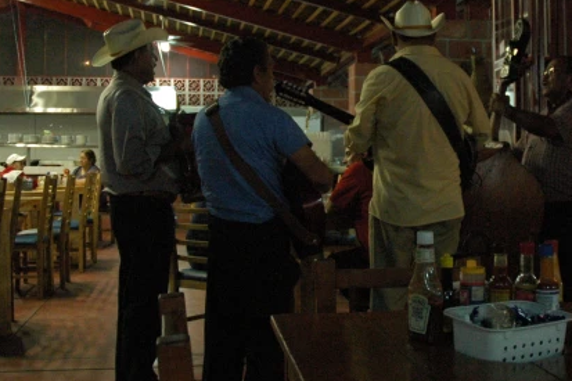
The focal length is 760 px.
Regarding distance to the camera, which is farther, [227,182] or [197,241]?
[197,241]

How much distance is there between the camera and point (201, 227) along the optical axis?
12.9ft

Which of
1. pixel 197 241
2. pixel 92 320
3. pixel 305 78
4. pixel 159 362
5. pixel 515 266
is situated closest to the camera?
pixel 159 362

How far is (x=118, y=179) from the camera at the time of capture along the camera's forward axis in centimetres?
314

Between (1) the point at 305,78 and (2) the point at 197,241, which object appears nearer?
(2) the point at 197,241

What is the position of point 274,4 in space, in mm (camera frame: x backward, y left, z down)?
(-10160, 148, -2502)

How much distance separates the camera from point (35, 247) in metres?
5.73

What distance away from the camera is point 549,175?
135 inches

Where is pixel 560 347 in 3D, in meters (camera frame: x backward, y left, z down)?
(-1.44, -0.52, 0.30)

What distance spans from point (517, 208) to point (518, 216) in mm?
40

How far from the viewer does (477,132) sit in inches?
121

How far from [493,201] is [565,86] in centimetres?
68

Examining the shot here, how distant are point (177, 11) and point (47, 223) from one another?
683cm

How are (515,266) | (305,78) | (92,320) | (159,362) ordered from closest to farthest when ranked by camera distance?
(159,362) < (515,266) < (92,320) < (305,78)

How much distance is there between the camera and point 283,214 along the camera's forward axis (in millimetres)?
2674

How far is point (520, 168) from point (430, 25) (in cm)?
76

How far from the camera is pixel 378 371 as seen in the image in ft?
4.41

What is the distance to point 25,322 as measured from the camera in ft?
16.5

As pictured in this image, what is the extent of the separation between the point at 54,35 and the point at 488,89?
1426 cm

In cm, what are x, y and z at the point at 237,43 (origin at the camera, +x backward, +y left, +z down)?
(-275, 18, -53)

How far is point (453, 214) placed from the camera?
2877mm

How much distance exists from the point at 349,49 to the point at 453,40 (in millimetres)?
4625

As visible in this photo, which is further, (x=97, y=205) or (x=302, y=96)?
(x=97, y=205)
